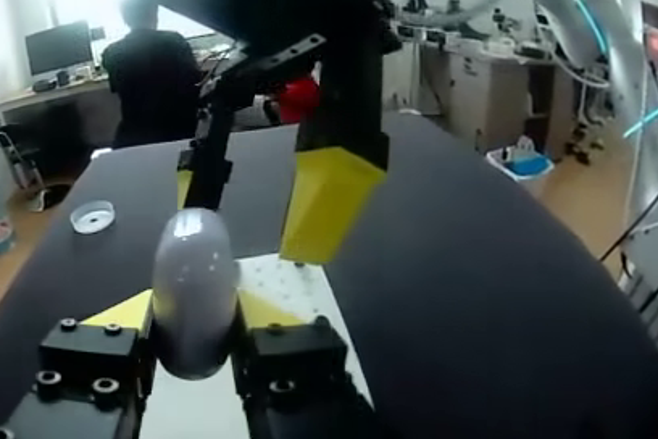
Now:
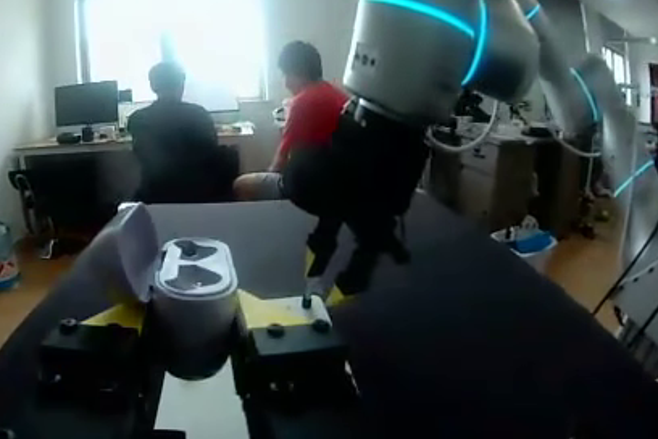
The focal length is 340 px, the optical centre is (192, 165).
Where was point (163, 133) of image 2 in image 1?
[140, 66]
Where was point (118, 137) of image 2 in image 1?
[95, 77]
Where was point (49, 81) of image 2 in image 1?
[18, 31]
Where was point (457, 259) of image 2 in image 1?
[465, 197]
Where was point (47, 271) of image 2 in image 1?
[41, 224]
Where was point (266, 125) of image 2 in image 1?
hidden
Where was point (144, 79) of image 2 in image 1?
[115, 12]
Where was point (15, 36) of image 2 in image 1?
out of view
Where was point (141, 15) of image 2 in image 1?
out of view
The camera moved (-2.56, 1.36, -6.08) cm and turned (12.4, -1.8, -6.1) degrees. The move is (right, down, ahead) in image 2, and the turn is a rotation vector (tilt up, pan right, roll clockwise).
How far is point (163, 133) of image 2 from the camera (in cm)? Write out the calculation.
Match in image 1: (140, 66)
Lens distortion: small
Corrected for the turn = (140, 66) rotated by (-12.4, 1.8, 6.1) degrees = (159, 138)
Disparity in y = 138 - 133 = 5 px, too small to triangulate
Depth by eye: about 167.1 cm
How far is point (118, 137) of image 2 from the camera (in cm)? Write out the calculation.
Match in image 1: (95, 77)
Lens distortion: small
Corrected for the turn = (95, 77) rotated by (-12.4, 1.8, 6.1) degrees = (115, 144)
Disparity in y = 144 - 137 = 7 px, too small to triangulate
Depth by eye: about 223.7 cm
